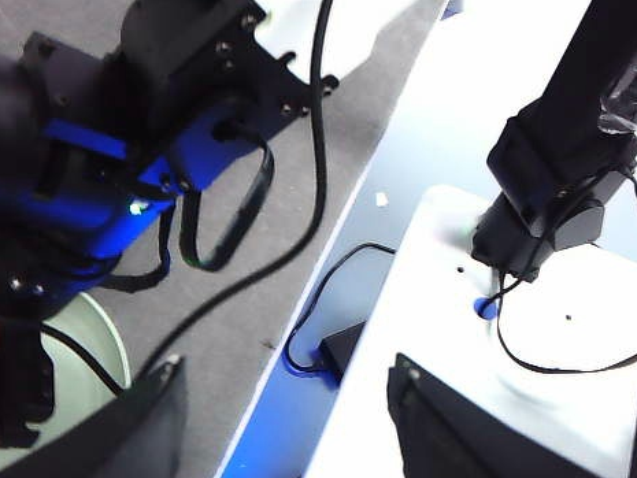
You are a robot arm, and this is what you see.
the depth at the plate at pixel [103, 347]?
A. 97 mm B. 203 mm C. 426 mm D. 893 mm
C
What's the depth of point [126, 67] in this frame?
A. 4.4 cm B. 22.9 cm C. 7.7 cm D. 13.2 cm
B
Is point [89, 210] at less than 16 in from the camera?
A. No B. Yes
B
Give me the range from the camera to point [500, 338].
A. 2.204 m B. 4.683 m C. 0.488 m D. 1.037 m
C
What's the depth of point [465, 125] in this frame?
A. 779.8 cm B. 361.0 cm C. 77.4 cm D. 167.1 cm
D
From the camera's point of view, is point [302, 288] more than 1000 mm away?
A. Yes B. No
B
